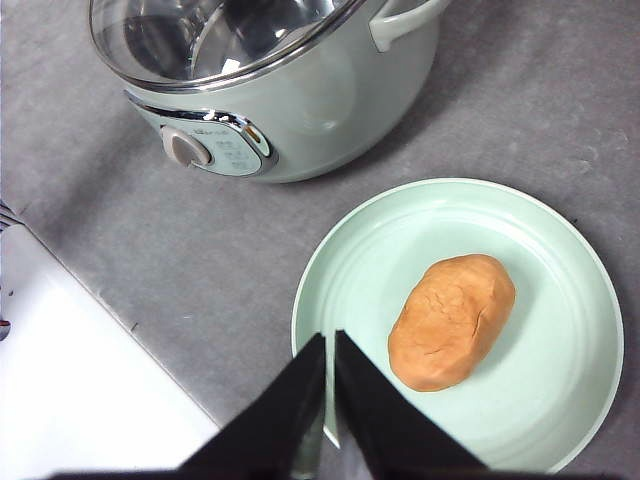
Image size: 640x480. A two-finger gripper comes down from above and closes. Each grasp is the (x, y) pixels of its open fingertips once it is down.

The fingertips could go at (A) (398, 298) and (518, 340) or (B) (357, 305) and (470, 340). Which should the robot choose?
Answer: A

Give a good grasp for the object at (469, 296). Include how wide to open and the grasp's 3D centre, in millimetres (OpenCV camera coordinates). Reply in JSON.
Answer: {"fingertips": [[399, 293], [510, 358]], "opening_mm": 75, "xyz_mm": [75, 52, 276]}

